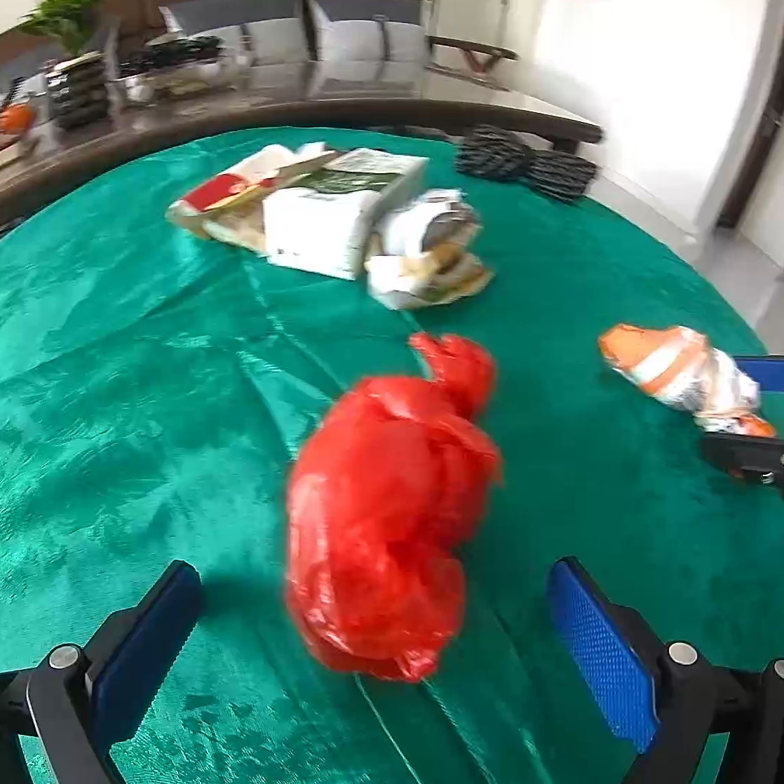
[INFO] lens-to-red bag at column 389, row 484 distance (inches): 4
